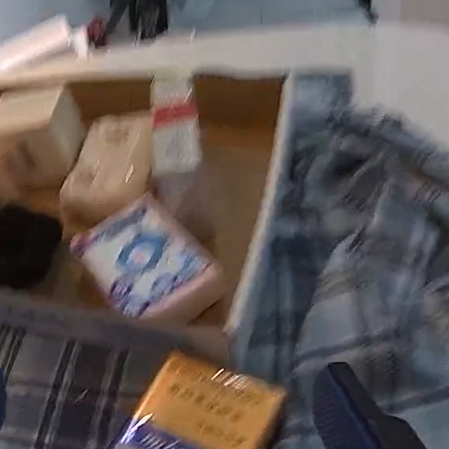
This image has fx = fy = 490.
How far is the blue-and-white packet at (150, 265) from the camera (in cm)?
23.8
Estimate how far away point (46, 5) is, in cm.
176.6
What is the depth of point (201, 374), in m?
0.192
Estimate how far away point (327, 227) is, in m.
0.262
